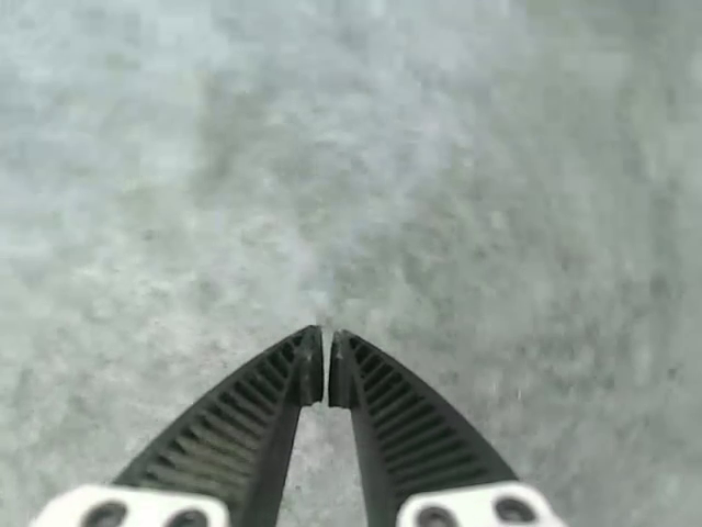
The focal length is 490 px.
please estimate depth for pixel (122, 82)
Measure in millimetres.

126

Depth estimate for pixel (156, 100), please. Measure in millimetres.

128

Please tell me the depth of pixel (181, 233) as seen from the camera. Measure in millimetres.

135

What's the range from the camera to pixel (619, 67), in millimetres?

132

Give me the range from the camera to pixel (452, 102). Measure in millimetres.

132

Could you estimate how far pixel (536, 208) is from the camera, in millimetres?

139

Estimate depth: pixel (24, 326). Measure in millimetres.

138

